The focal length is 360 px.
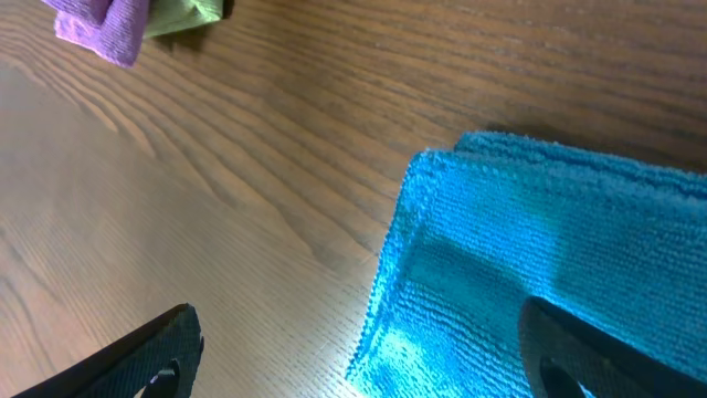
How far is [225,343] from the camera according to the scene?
0.223 meters

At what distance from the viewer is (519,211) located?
0.107 meters

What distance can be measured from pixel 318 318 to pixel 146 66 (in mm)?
238

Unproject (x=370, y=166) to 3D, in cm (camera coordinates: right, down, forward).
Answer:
(1.0, -1.5, 17.5)

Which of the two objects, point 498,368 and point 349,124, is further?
point 349,124

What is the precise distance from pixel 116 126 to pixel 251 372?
9.08 inches

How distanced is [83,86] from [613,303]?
0.421 metres

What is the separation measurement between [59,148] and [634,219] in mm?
454

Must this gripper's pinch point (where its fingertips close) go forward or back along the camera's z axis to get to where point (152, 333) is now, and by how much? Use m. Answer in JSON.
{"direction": "back", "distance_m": 0.020}

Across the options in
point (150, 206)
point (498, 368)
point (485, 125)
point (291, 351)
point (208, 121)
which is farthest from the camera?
point (150, 206)

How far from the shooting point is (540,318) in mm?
83

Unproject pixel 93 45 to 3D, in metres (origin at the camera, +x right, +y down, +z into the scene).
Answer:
(-0.155, -0.091, 0.214)

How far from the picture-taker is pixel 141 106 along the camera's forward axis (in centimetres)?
28.0

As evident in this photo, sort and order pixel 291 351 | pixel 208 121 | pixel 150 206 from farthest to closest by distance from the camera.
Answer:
pixel 150 206 → pixel 208 121 → pixel 291 351

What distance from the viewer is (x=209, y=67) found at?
9.42 inches

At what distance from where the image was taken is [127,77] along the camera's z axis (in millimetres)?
293

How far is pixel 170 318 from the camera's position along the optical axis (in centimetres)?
8.2

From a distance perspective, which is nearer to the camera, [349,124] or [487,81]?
[487,81]

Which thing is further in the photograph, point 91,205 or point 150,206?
point 91,205

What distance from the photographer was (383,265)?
0.429 ft

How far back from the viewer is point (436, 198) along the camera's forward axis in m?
0.122

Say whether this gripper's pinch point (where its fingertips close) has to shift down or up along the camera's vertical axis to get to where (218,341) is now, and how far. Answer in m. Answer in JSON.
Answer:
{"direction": "down", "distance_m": 0.056}

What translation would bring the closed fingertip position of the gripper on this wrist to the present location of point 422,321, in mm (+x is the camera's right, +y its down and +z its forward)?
(24, 6, 25)

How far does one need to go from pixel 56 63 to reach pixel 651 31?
479 mm

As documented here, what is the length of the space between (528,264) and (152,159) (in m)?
0.265

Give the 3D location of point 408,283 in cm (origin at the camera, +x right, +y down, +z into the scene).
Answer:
(2.0, 3.0, 12.4)

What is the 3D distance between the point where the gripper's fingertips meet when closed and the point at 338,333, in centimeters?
9.3
